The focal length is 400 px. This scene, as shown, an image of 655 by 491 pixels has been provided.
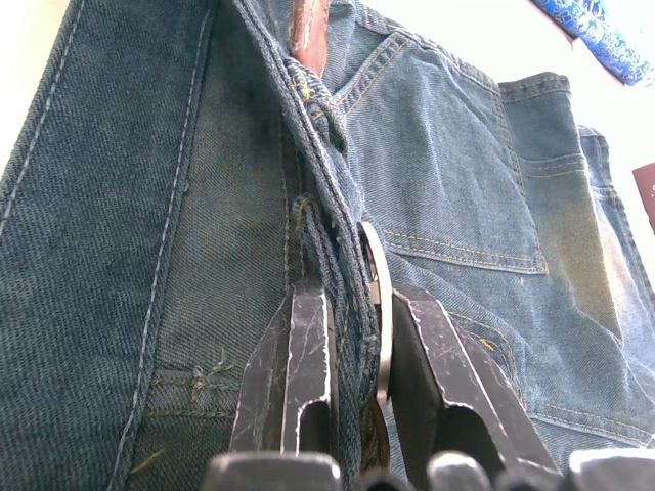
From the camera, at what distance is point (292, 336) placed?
7.0 cm

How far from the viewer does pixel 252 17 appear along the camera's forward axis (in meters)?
0.121

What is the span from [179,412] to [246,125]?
3.61 inches

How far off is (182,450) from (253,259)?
0.053m

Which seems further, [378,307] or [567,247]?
[567,247]

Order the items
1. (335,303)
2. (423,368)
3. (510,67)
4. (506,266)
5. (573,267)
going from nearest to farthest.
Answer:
(423,368) → (335,303) → (506,266) → (573,267) → (510,67)

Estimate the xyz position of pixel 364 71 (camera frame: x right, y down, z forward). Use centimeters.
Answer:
(1.8, -8.9, 20.3)

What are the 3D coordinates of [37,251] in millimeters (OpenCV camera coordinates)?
(-67, 1, 92)

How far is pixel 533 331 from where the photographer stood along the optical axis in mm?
218

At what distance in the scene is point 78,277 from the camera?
0.311 feet

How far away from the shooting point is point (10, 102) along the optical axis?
0.340 feet

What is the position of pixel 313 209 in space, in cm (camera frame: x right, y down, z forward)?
(-0.4, -1.0, 10.5)

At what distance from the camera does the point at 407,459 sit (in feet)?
0.233

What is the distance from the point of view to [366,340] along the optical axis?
81mm

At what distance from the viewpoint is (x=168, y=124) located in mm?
123

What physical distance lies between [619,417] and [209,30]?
11.12 inches

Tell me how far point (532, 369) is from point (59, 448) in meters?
0.203

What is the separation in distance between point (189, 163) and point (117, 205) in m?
0.028

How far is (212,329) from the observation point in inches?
4.29

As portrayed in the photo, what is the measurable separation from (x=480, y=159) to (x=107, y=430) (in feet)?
0.778

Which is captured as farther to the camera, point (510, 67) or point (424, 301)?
point (510, 67)

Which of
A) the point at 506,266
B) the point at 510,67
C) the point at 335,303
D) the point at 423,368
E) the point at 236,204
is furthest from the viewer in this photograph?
the point at 510,67

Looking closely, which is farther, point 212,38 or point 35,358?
point 212,38
